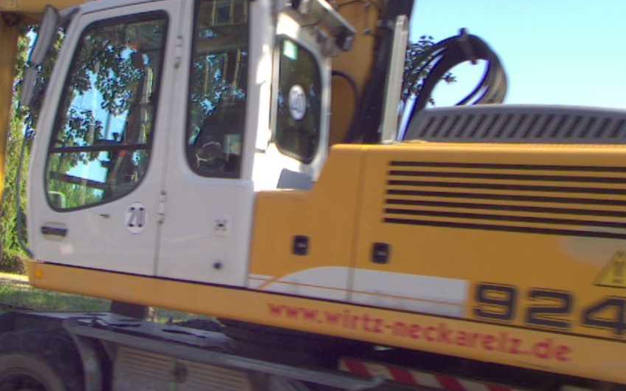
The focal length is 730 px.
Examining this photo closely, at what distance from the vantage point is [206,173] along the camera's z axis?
4400mm

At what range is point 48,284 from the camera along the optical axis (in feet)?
15.3

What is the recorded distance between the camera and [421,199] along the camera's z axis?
3838 mm

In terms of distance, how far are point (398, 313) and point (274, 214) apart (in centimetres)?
86

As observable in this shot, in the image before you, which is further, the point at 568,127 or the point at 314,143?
the point at 314,143

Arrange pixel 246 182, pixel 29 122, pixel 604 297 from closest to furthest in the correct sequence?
1. pixel 604 297
2. pixel 246 182
3. pixel 29 122

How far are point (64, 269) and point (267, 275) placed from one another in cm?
150

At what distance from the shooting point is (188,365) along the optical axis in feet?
13.8

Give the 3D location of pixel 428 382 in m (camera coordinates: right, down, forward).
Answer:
(0.65, 1.03, 4.21)

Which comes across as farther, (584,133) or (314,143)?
(314,143)

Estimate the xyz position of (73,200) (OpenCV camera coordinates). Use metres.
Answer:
(-1.59, 0.02, 4.70)

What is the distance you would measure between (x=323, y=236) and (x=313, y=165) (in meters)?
0.92

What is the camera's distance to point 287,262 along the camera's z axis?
3967 mm

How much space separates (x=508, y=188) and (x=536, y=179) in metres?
0.13

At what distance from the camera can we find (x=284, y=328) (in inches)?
155

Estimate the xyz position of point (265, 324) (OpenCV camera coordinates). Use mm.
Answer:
(-260, 681, 3985)

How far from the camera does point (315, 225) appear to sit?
12.9ft

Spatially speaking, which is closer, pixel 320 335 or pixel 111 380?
pixel 320 335

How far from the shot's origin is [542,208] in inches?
143

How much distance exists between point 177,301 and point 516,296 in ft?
6.16

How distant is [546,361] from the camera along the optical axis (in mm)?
3409

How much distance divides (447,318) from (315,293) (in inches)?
27.5

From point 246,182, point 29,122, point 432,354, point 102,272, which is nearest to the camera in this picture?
point 432,354
